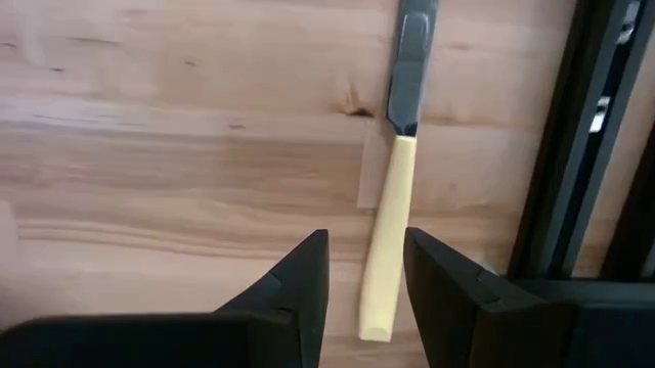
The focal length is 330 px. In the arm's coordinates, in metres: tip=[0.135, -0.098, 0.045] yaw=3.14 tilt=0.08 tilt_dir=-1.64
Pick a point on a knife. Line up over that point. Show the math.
Knife: pixel (390, 194)
Going straight down, the gripper lands at: (356, 190)
Offset right in the image ≈ 0.016 m
Offset up in the image ≈ -0.001 m
Image right, in the arm's axes = (cos(yaw), sin(yaw)) = (cos(3.14), sin(3.14)) = (-1.000, 0.002)
Image up, in the arm's axes = (-sin(yaw), cos(yaw)) = (-0.002, -1.000)
Move = offset right × image right + offset up × image up = 0.016 × (-1.000, 0.002) + (-0.001) × (-0.002, -1.000) = (-0.016, 0.001) m
Goal = tip + move = (0.135, -0.098) + (-0.016, 0.001) = (0.119, -0.097) m
Length of the move = √((-0.016)² + 0.001²) = 0.016 m
Lined up before moving (within 0.02 m)? 0.016 < 0.02, so yes
